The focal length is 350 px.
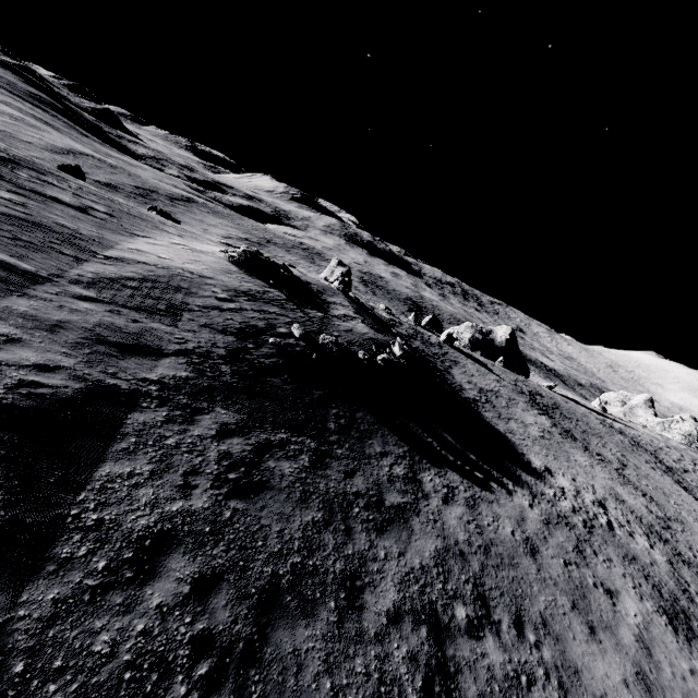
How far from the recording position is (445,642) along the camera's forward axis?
24.8 feet

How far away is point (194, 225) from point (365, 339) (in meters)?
51.7

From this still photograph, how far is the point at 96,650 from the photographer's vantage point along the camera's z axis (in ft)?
14.3

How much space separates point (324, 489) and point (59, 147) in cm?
8165

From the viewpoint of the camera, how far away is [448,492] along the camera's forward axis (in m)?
13.3

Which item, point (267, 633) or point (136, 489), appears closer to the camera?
point (267, 633)

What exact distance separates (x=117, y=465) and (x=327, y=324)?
14137 mm

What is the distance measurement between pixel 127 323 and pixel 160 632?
9.17 m

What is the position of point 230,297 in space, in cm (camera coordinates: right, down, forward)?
(-576, -252, 1700)

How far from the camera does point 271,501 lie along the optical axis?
820 cm

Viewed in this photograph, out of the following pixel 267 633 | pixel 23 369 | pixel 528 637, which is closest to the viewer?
pixel 267 633

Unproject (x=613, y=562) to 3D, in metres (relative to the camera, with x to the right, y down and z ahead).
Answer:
(10.96, 8.83, 14.46)

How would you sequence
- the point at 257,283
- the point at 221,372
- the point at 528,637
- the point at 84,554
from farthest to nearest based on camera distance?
the point at 257,283 > the point at 221,372 > the point at 528,637 > the point at 84,554

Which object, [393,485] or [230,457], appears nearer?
[230,457]

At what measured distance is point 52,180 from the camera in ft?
63.9

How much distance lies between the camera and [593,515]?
17.8 m

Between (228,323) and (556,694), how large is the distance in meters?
15.0

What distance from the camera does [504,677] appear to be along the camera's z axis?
7.56 m

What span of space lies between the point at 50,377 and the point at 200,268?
11595 mm

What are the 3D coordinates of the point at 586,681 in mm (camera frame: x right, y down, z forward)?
(5815, 8140, 8555)

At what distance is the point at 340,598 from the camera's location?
7105 mm

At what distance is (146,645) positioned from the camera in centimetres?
468
